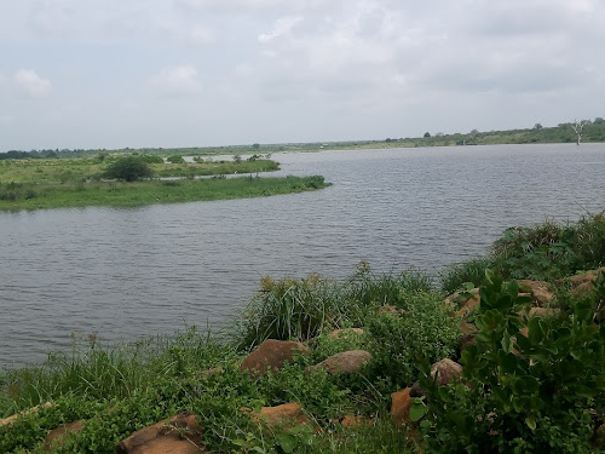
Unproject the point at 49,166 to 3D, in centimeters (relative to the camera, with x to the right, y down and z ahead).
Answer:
(-3169, -756, 7544)

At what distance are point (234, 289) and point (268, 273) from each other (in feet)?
6.00

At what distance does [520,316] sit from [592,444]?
0.80 meters

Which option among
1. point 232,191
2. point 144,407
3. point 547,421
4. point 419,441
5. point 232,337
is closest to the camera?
point 547,421

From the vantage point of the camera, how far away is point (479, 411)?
3.26 m

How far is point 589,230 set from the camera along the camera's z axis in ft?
35.7

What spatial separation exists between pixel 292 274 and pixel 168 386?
11474 mm

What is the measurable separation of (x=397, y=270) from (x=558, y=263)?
6289 millimetres

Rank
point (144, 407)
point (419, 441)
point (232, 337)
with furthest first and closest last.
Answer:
point (232, 337) → point (144, 407) → point (419, 441)

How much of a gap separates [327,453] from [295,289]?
505 cm

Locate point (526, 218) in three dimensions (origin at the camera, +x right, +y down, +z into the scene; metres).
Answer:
(8.96, -0.34, 24.41)

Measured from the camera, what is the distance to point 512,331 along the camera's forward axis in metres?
3.26

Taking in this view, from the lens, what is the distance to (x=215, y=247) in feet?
71.0

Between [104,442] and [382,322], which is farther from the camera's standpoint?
[382,322]

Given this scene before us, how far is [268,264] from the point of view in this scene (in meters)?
18.1

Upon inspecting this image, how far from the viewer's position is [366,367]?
5091 mm

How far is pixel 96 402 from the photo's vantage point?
5323 millimetres

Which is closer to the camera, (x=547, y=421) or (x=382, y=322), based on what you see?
(x=547, y=421)

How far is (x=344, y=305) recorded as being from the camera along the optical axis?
880 centimetres

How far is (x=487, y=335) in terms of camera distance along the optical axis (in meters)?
3.19

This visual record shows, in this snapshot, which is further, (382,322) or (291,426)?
(382,322)

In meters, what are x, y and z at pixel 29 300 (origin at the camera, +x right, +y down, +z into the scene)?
(-6.87, 1.86, 15.19)

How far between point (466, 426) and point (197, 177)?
55.5 metres
